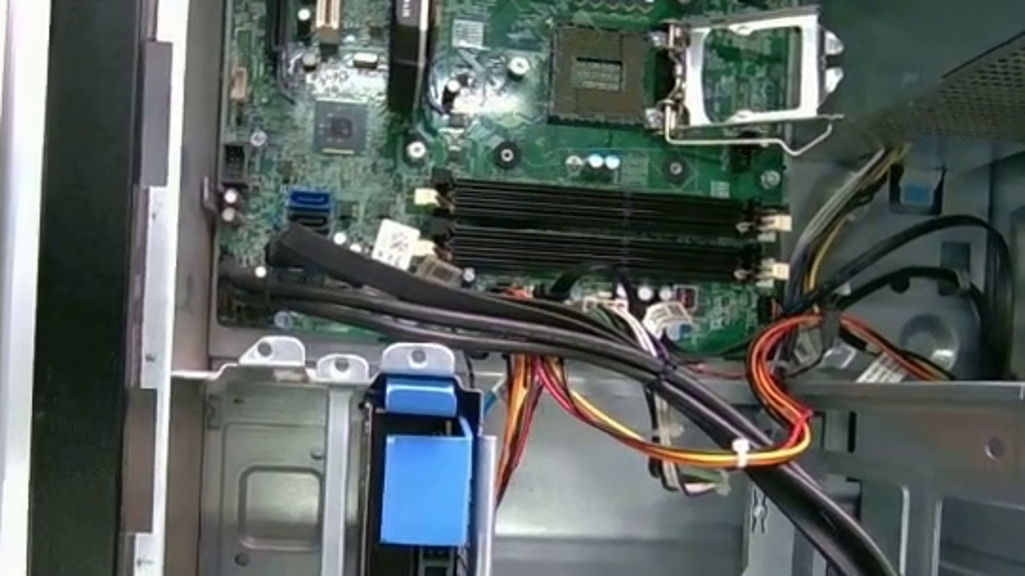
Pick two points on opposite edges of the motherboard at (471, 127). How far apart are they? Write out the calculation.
Physical size ≈ 23.3 cm
Endpoints: (223, 115), (768, 143)
Size in the image = √((768 - 223)² + (143 - 115)²) = 546 px
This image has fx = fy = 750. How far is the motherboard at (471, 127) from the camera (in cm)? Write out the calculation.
Distance = focal length × physical size / size in the image = 750 × 23.3 / 546 = 32.0 cm
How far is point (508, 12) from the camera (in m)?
0.322
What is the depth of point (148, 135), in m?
0.163
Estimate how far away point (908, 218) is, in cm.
34.6
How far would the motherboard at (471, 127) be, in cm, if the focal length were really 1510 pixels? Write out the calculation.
Distance = focal length × physical size / size in the image = 1510 × 23.3 / 546 = 64.4 cm
